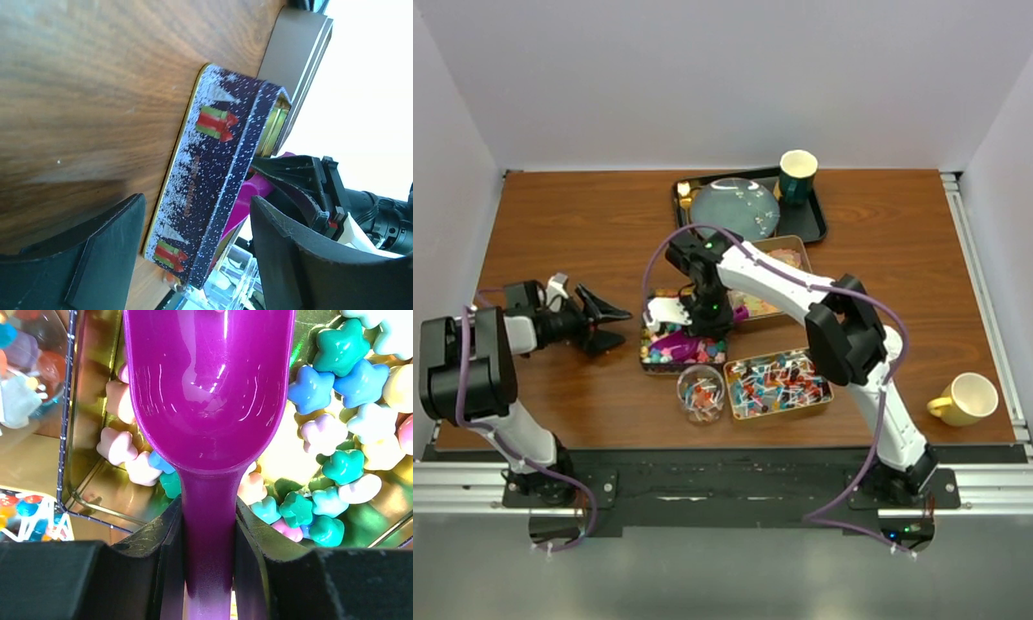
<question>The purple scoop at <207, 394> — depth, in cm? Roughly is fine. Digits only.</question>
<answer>9</answer>
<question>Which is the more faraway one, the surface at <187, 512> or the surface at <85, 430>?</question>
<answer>surface at <85, 430></answer>
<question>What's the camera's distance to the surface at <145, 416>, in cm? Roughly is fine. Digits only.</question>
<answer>9</answer>
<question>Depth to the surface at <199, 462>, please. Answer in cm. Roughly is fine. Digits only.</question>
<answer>9</answer>
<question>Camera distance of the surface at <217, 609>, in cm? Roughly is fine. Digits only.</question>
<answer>11</answer>
